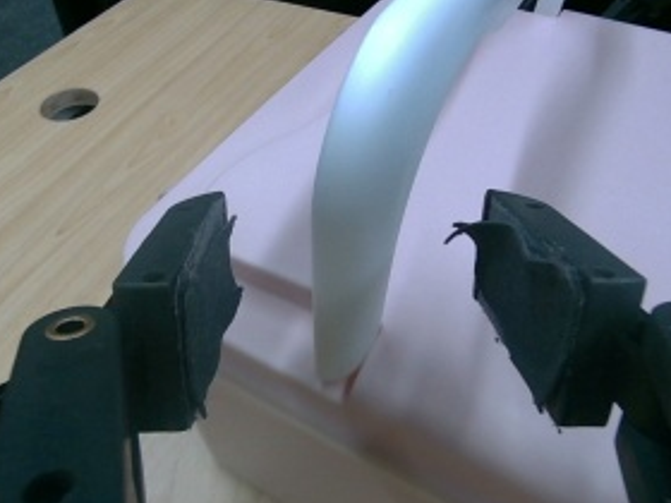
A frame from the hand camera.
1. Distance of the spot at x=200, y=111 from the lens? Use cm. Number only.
43.8
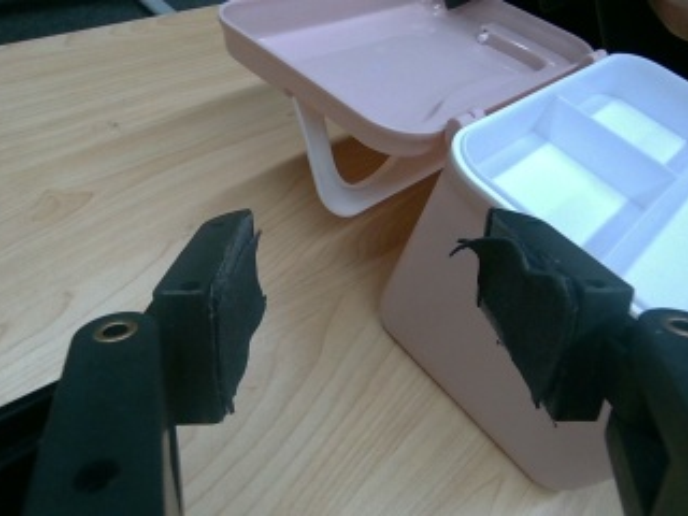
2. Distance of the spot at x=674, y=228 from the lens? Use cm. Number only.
24.8
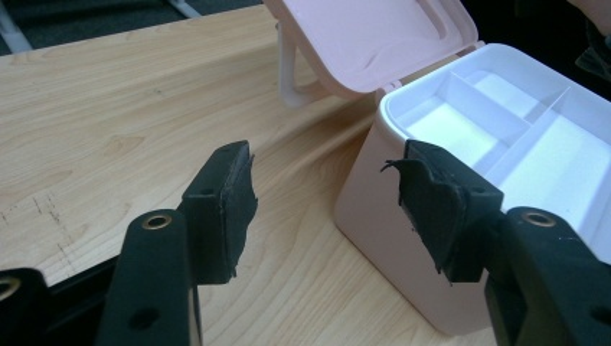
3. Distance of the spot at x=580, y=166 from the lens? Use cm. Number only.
25.6
